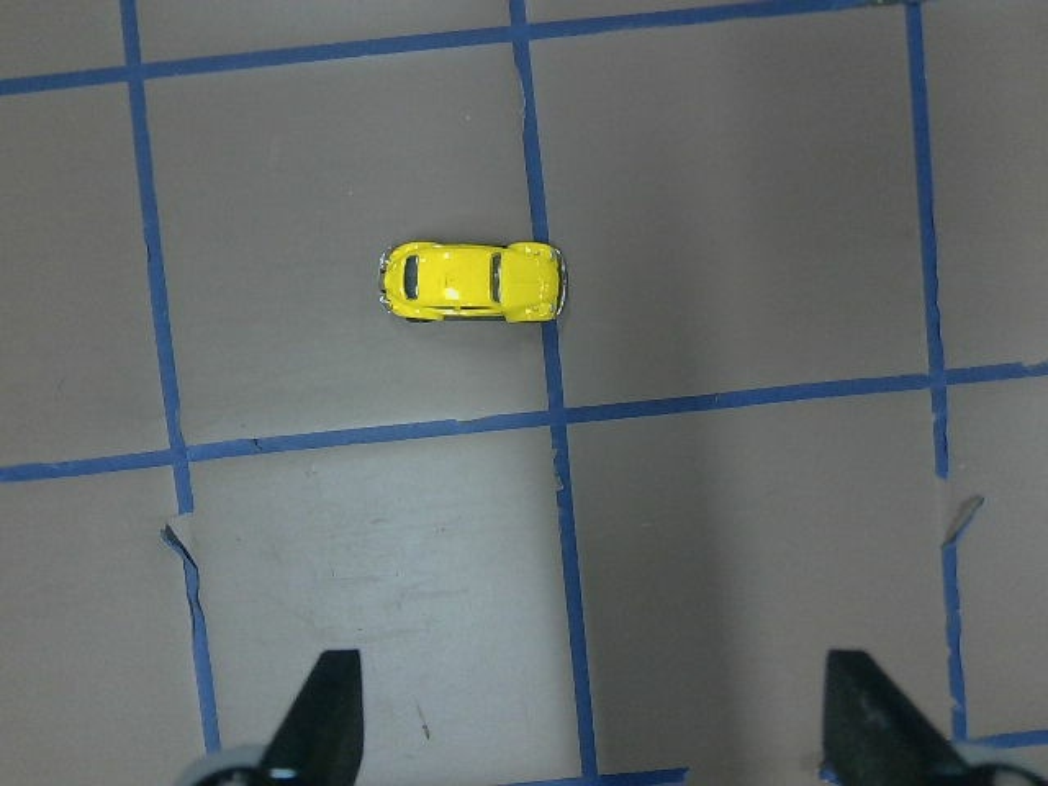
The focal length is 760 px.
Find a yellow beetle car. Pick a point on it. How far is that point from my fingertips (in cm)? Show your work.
Where the fingertips would meet: pixel (587, 667), depth: about 16.0 cm
Yellow beetle car: pixel (431, 282), depth: about 45.1 cm
Ahead = object depth - fingertip depth = 45.1 - 16.0 = 29.1 cm
Right of the fingertips: about -7.1 cm
Down from the fingertips: about -12.4 cm
Distance = sqrt(ahead^2 + right^2 + down^2) = sqrt(29.1^2 + (-7.1)^2 + (-12.4)^2) = 32.4 cm
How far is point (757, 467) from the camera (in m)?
0.483
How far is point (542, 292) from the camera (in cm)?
45.2
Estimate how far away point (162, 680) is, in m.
0.489
